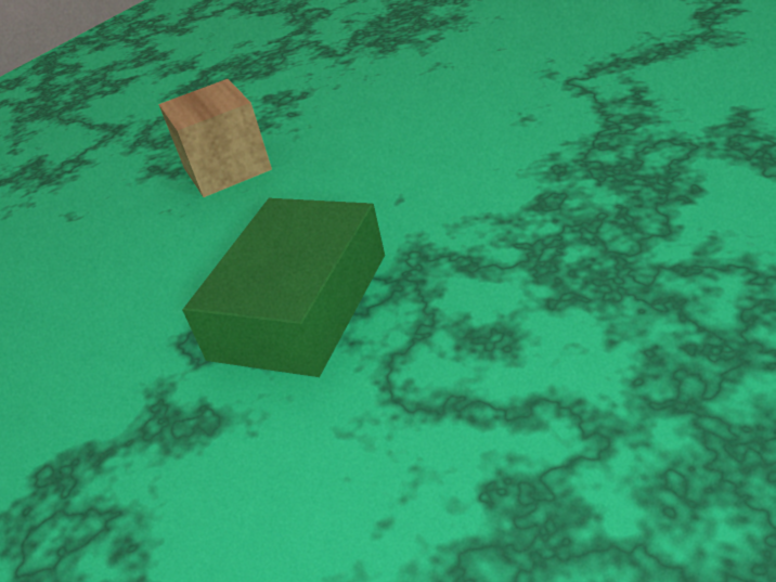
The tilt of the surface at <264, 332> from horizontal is 90°.
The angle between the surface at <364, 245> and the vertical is 0°.
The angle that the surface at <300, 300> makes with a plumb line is 90°.
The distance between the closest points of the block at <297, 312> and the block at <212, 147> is 6.8 centimeters.
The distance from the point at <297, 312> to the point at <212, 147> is 14.3 centimeters.
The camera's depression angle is 39°.
